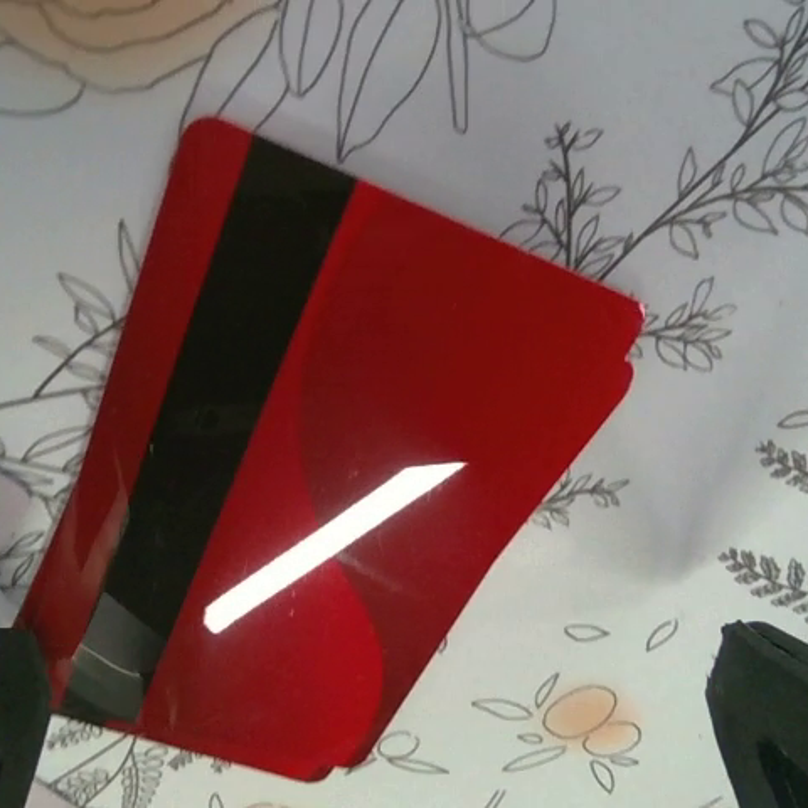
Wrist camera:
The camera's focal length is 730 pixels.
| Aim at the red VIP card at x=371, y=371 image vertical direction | up |
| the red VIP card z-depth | 3 inches |
